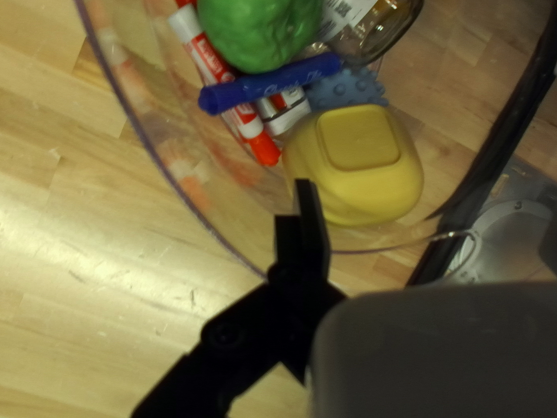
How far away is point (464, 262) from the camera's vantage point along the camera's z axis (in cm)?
44.6

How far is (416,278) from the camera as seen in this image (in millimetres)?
458

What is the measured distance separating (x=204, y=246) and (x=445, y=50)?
0.30 metres

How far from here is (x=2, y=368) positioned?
0.39 meters

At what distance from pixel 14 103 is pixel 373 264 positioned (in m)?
0.38

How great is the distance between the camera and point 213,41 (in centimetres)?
23.3

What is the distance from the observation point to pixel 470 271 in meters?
0.44

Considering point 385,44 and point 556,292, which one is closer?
point 556,292

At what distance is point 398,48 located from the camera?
15.44 inches

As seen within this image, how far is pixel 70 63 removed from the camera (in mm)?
335

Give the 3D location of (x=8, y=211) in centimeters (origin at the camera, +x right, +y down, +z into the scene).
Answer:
(-24.2, 0.3, 35.5)

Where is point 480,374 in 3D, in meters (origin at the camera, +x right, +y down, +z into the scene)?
(0.031, 0.025, 0.065)

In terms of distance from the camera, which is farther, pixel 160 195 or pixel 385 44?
pixel 160 195

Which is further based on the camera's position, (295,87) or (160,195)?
(160,195)

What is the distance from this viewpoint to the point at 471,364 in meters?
0.07

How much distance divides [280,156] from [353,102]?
6.8 cm

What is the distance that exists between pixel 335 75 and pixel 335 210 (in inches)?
4.46
